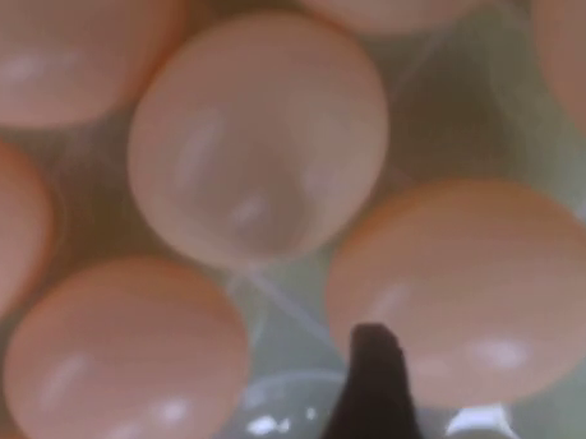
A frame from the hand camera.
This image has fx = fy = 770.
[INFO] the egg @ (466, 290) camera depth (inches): 5.6
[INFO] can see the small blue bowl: N
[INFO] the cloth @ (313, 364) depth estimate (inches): not in frame
